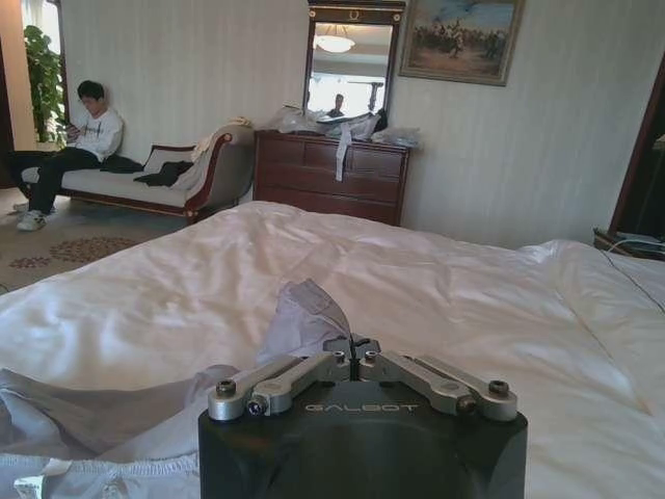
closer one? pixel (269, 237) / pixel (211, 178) Pixel (269, 237) is in front.
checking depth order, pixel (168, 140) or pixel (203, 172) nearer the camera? Pixel (203, 172), by the look of it.
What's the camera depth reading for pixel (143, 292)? About 0.74 meters.
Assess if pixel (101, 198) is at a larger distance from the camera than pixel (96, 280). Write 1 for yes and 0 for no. 1
